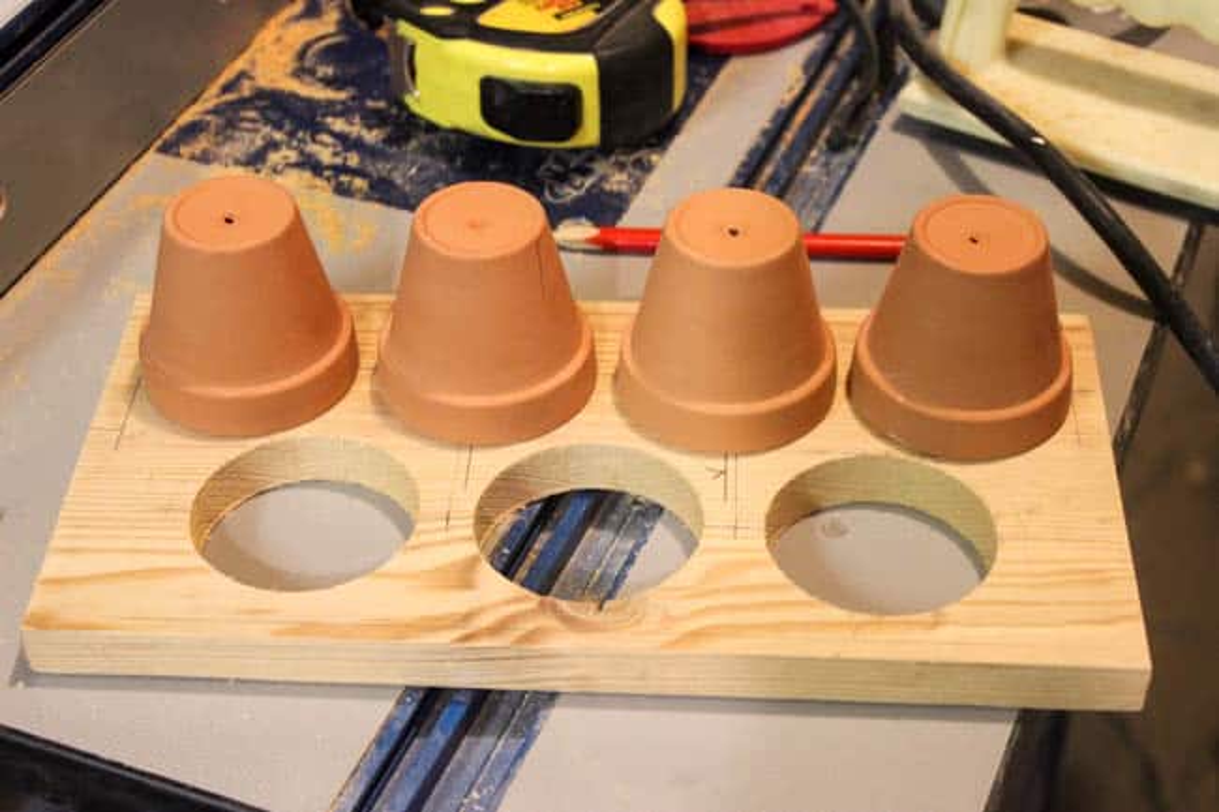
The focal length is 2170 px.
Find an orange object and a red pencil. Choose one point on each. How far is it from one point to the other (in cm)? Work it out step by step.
Orange object: pixel (728, 330), depth ≈ 56.2 cm
Red pencil: pixel (649, 242), depth ≈ 67.1 cm
Difference across the image ≈ 3.6 cm
Depth difference = 67.1 − 56.2 = 10.9 cm
Total distance = √(difference across the image² + depth difference²) = √(3.6² + 10.9²) = 11.5 cm
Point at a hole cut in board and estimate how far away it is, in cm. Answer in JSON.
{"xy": [304, 514], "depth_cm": 60.2}
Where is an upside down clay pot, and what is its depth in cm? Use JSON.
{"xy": [966, 336], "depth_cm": 56.0}
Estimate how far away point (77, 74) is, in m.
0.68
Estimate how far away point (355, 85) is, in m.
0.75
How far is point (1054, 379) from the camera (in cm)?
58.2
